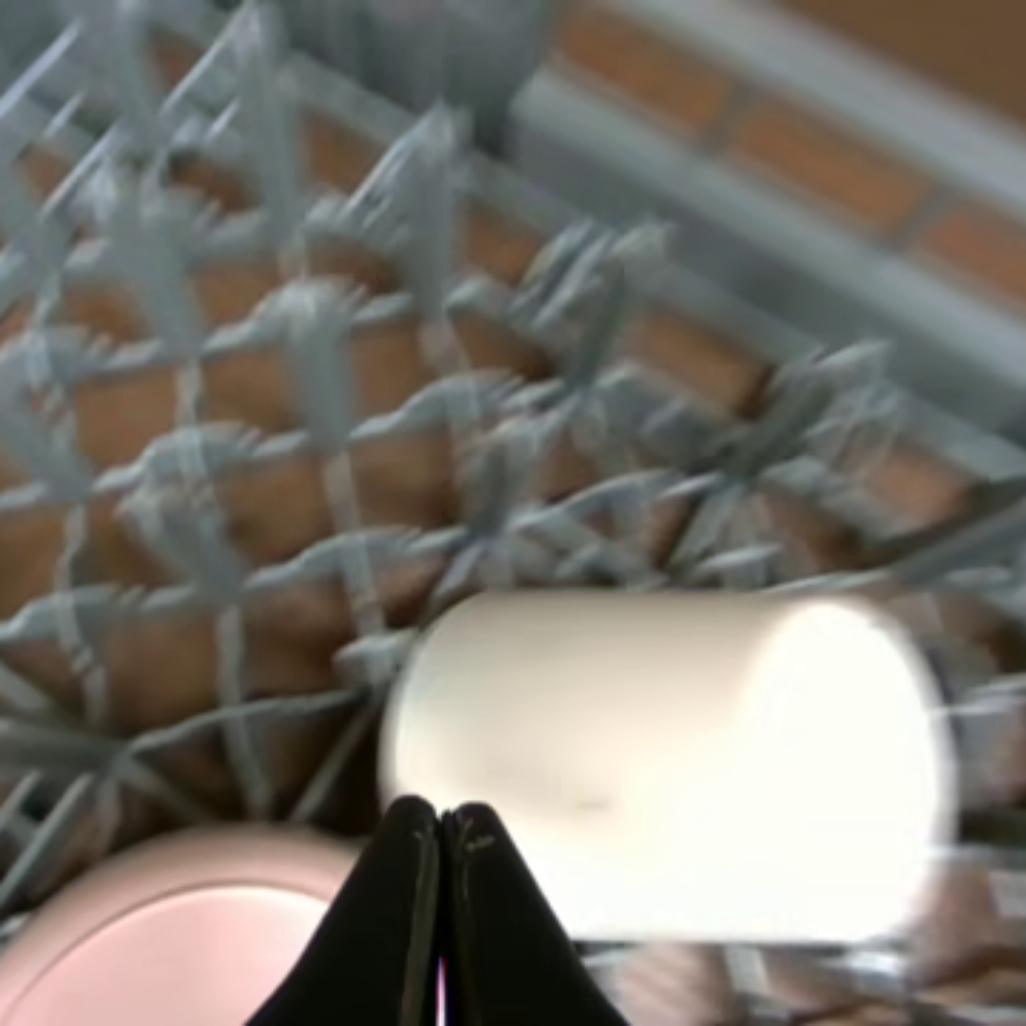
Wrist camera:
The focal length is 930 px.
The cup at pixel [691, 736] lies at roughly 15.3 centimetres from the camera.
The true width of the cup at pixel [691, 736] is 6.0 centimetres.
The physical length of the cup at pixel [691, 736] comes to roughly 10.3 centimetres.
